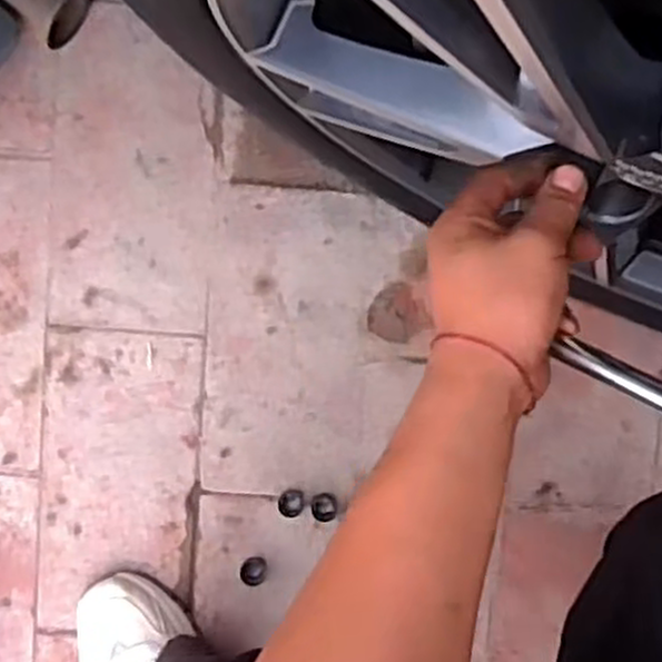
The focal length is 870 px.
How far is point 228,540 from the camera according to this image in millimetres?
844

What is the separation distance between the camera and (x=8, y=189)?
0.84 meters

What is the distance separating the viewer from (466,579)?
14.49 inches

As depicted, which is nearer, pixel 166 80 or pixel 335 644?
pixel 335 644

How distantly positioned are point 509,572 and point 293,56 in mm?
541

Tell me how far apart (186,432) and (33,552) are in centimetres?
19.1

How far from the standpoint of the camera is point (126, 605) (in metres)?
0.79

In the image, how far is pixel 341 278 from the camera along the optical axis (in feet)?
2.78

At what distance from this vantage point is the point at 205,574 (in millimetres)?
844

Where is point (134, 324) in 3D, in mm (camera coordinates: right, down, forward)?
(-187, -4, 842)

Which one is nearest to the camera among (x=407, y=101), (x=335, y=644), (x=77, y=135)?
(x=335, y=644)

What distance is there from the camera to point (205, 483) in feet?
2.76

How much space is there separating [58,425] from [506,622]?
48.4cm

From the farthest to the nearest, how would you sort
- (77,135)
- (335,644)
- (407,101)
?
(77,135) > (407,101) > (335,644)

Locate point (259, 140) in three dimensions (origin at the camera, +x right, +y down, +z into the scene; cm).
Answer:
(-6.6, -17.5, 84.5)

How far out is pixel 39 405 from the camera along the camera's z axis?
0.84 meters

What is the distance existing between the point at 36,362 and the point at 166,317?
130mm

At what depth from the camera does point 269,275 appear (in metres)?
0.84

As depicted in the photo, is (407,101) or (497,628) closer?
(407,101)

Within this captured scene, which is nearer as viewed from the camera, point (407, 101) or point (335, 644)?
point (335, 644)

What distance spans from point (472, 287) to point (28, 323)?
556 millimetres

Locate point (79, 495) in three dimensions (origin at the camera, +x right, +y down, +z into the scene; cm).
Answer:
(-24.3, 16.1, 83.5)

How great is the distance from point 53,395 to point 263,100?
36.7cm
